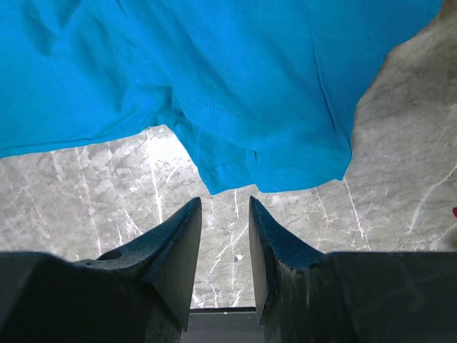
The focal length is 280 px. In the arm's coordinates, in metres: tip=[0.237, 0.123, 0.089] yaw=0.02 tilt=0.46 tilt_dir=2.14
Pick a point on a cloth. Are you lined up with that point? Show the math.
Cloth: pixel (258, 82)
Going straight down, the gripper lands at: (250, 154)
Gap right in the image ~ 0.002 m
Gap up in the image ~ 0.049 m
Image right, in the arm's axes = (cos(yaw), sin(yaw)) = (cos(0.02), sin(0.02)) = (1.000, 0.020)
Image up, in the arm's axes = (-sin(yaw), cos(yaw)) = (-0.020, 1.000)
Move = gap right * image right + gap up * image up = 0.002 * (1.000, 0.020) + 0.049 * (-0.020, 1.000) = (0.001, 0.049) m
Target = tip + move = (0.237, 0.123) + (0.001, 0.049) = (0.238, 0.172) m
Length of the move = sqrt(0.001**2 + 0.049**2) = 0.049 m
Lined up (within 0.02 m)? 0.049 >= 0.02, so no
